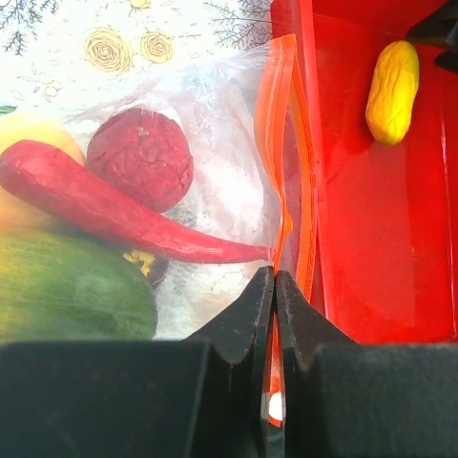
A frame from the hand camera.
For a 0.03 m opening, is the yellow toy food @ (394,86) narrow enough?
no
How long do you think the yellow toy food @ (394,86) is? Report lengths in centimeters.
Estimated 11.3 cm.
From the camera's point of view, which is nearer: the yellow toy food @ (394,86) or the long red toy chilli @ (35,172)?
The long red toy chilli, I think.
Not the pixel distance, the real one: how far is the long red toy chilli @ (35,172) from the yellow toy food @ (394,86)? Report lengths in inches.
About 13.6 in apart.
